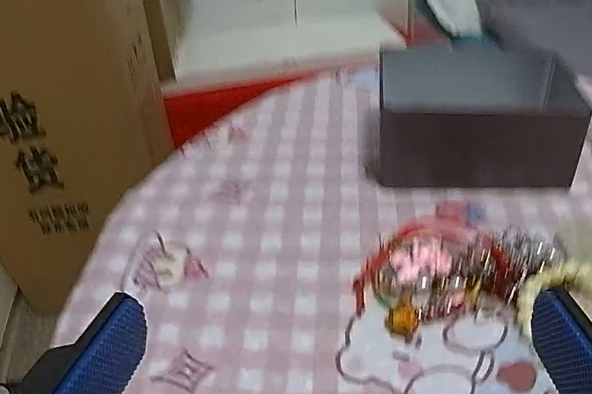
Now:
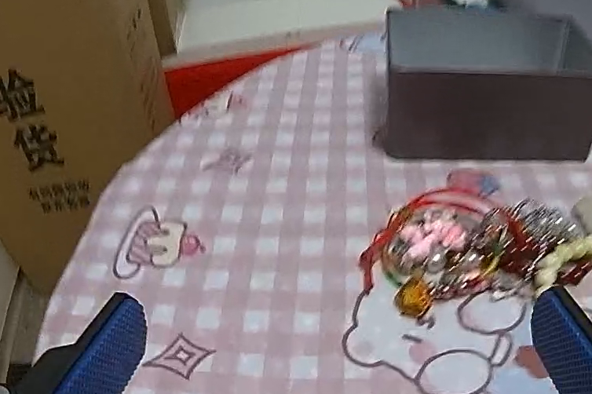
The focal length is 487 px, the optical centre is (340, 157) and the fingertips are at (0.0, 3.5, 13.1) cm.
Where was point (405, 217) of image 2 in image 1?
[394, 245]
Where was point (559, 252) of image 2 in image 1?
[539, 277]
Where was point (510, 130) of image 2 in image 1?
[496, 163]
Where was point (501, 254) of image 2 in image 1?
[484, 279]
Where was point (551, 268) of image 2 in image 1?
[531, 292]
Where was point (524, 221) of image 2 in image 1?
[507, 249]
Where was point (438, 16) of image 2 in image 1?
[429, 55]
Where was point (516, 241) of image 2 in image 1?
[498, 267]
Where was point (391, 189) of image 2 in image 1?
[382, 218]
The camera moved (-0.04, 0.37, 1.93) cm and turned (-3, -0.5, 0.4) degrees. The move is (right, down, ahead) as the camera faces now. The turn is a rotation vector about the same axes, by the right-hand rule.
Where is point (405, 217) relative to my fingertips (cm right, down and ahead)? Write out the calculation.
In image 1: (394, 245)
Lens distortion: small
Without the rotation = (394, 245) rotated by (3, 0.5, -0.4) degrees = (398, 219)
Shift in x = 398 − 405 = -7 px, too small to triangulate
Estimated depth ≈ 25.1 cm
Right of the camera = (x − centre x) × depth / focal length = (405 − 340) × 25.1 / 487 = 3.4 cm
Down from the camera = (y − centre y) × depth / focal length = (217 − 157) × 25.1 / 487 = 3.1 cm
Offset = (right, down, depth) − fingertips = (3.4, 3.1, 25.1) − (0.0, 3.5, 13.1) = (3.4, -0.4, 12.0) cm
If I closed now, would that point be between the fingertips? no
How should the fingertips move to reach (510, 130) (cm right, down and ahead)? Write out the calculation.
In image 1: (496, 163)
Lens distortion: too large to triangulate
Estimated depth ≈ 28.9 cm
Right of the camera ≈ 10.6 cm
Down from the camera ≈ -1.7 cm
Offset = (right, down, depth) − fingertips = (10.6, -1.7, 28.9) − (0.0, 3.5, 13.1) = (10.6, -5.2, 15.8) cm
If I closed now, would that point be between the fingertips? no
